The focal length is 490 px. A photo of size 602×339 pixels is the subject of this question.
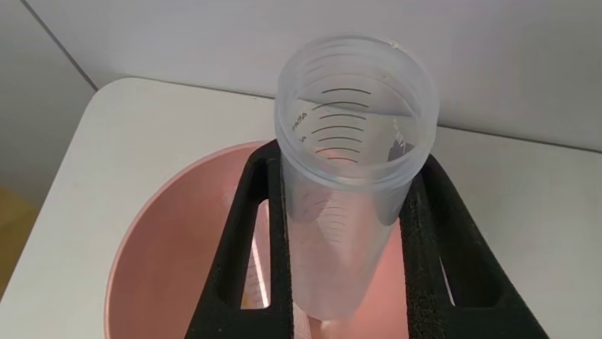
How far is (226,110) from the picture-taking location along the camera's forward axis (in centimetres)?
34.2

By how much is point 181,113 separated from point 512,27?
8.57 inches

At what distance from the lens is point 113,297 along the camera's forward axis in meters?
0.221

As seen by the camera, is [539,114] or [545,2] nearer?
[545,2]

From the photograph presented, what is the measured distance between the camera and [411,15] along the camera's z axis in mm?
239

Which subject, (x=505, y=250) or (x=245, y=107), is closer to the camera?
(x=505, y=250)

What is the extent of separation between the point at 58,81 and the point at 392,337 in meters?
0.321

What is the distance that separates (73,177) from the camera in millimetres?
333

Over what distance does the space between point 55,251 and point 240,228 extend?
262mm

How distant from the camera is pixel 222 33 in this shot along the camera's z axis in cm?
28.5

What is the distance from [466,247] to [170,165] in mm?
267

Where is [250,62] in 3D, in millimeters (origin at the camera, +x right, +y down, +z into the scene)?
(-31, -66, 308)

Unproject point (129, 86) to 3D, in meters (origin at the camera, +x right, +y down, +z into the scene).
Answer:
(-0.125, -0.060, 0.358)

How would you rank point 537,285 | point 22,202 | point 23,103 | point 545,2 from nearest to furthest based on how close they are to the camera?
point 545,2 → point 537,285 → point 23,103 → point 22,202

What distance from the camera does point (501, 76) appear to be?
26.6 centimetres

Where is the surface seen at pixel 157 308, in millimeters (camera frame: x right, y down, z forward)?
(-73, 71, 249)

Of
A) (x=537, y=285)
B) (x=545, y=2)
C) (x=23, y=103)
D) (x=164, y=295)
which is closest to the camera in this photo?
(x=545, y=2)

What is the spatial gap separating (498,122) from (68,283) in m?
0.289

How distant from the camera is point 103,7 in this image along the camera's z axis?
0.935ft

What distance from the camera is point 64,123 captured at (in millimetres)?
478

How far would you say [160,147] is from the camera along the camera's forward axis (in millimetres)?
336

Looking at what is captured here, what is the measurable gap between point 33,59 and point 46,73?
0.019 metres

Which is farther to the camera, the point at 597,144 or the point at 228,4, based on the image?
the point at 597,144
